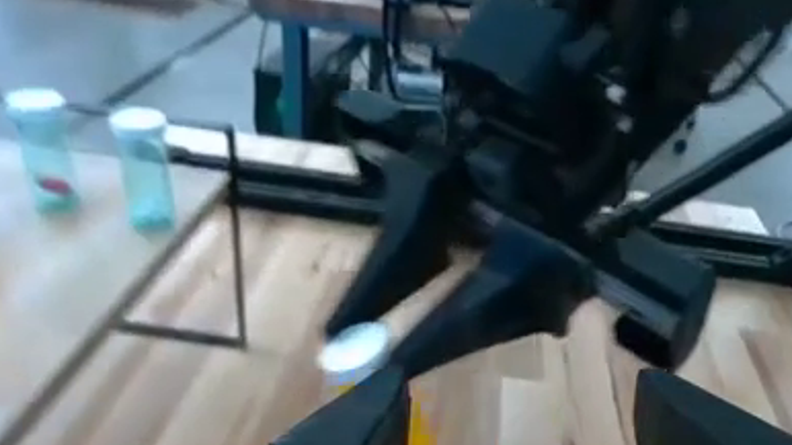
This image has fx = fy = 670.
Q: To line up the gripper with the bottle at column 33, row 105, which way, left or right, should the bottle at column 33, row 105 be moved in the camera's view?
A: Right.
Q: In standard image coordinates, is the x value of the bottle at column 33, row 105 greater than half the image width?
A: No.
